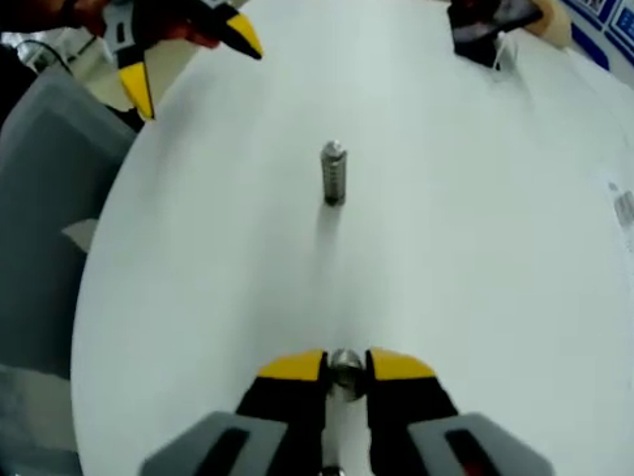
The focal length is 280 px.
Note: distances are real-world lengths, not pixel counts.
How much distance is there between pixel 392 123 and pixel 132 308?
0.28 meters

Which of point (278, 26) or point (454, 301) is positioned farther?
point (278, 26)

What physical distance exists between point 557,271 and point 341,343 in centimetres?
18.9

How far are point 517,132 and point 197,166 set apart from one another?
32.7cm

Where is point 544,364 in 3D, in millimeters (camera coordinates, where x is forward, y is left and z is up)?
(138, -168, -101)

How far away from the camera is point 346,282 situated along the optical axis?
179 mm

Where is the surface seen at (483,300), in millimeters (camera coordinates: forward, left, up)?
(164, -116, -46)

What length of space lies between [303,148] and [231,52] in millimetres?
223

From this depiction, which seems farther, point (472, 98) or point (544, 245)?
point (472, 98)

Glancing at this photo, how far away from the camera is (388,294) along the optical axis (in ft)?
0.57

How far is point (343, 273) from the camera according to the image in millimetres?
181

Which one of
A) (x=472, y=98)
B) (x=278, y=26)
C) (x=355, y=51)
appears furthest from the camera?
(x=278, y=26)

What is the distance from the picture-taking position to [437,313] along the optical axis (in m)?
0.17

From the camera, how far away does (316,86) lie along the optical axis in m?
0.26

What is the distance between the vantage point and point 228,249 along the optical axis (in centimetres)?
19.3

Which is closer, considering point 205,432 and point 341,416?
point 205,432

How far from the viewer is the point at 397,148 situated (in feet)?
0.71

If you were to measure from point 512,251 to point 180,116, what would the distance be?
34.8 cm

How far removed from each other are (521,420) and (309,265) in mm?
200

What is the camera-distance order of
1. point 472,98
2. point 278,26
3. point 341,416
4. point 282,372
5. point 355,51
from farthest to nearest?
point 278,26, point 355,51, point 472,98, point 341,416, point 282,372

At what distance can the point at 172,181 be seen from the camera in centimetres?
22.1

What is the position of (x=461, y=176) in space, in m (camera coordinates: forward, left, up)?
(0.203, -0.120, 0.051)

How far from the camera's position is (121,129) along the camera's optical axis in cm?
24.1
